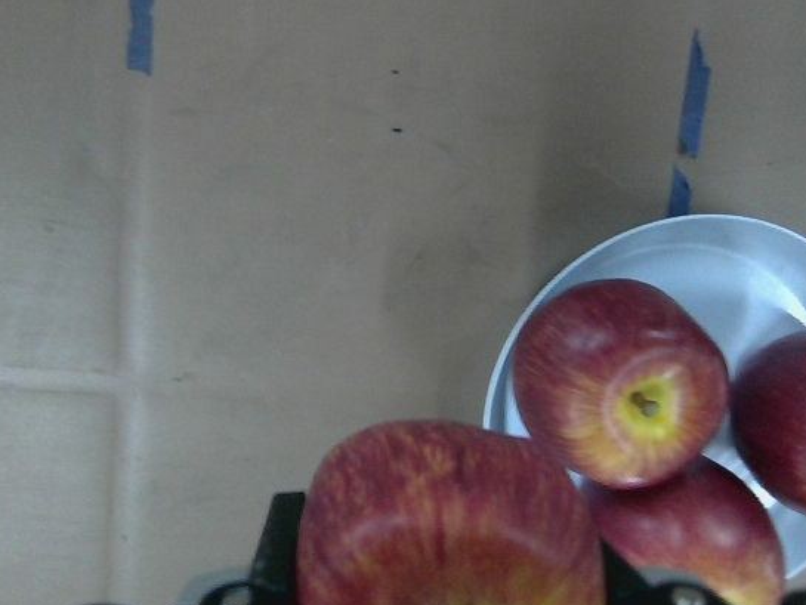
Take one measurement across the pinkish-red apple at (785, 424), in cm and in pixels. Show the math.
Physical size ≈ 6.6 cm
Edges: (785, 338), (785, 502)
Size in the image = 502 − 338 = 164 px
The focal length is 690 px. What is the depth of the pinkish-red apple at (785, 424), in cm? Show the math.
Distance from the camera = focal length × physical size / size in the image = 690 × 6.6 / 164 = 27.8 cm
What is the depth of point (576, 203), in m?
0.302
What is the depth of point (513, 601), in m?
0.115
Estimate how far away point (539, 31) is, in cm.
29.0
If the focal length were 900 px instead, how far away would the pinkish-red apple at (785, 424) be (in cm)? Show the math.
Distance from the camera = focal length × physical size / size in the image = 900 × 6.6 / 164 = 36.2 cm
